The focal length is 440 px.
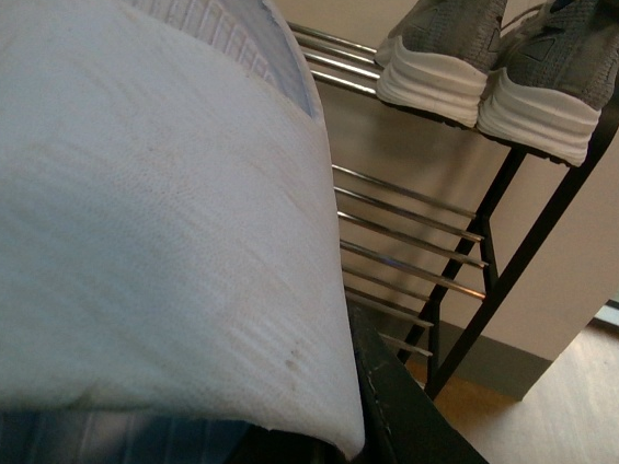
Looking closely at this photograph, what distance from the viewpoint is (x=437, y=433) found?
0.209ft

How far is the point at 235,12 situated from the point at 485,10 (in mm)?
258

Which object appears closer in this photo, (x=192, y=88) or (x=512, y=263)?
(x=192, y=88)

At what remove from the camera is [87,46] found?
0.219ft

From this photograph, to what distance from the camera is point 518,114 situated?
0.297m

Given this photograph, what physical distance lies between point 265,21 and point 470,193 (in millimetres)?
522

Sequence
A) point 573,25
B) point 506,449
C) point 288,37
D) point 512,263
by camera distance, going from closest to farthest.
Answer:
point 288,37, point 573,25, point 512,263, point 506,449

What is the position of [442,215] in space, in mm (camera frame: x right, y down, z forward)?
(180, -23, 596)

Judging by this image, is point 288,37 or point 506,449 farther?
point 506,449

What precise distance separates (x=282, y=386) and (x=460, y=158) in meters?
0.538

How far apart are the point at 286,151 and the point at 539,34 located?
0.289 metres

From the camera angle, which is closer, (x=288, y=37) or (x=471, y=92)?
(x=288, y=37)

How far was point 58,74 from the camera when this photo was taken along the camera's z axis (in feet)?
0.208

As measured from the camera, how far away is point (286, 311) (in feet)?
0.213

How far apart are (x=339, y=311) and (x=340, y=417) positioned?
0.72 inches

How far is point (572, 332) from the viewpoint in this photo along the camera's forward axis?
63.6 cm

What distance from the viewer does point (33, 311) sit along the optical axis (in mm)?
56

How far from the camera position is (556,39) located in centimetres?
27.8

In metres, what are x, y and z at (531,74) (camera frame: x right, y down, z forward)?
(0.146, -0.104, 0.286)

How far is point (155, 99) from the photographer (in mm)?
66

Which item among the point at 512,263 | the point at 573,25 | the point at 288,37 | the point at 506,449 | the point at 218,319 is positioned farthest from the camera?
the point at 506,449

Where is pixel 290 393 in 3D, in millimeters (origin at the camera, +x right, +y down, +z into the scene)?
(-3, 23, 61)
